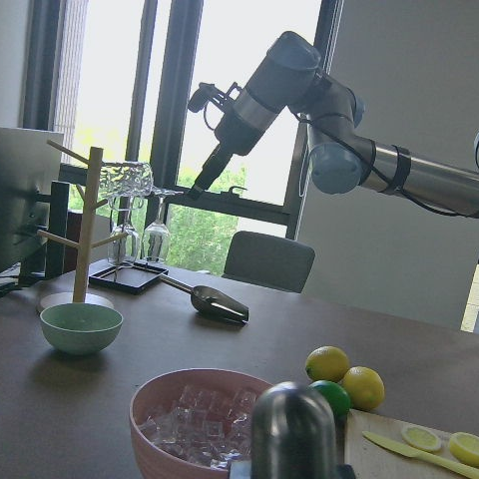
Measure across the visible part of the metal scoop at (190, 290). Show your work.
Real size ~ 24.5 cm
Edge pixels: (159, 275), (248, 320)
Apparent size = sqrt((248 - 159)**2 + (320 - 275)**2) = 100 px
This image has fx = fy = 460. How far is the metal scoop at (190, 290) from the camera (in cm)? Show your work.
Depth = focal length * real size / apparent size = 460 * 24.5 / 100 = 112.7 cm
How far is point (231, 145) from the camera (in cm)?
75.5
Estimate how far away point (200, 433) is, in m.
0.543
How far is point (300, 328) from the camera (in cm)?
110.3
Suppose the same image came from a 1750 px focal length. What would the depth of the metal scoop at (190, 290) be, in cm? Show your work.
Depth = focal length * real size / apparent size = 1750 * 24.5 / 100 = 428.8 cm
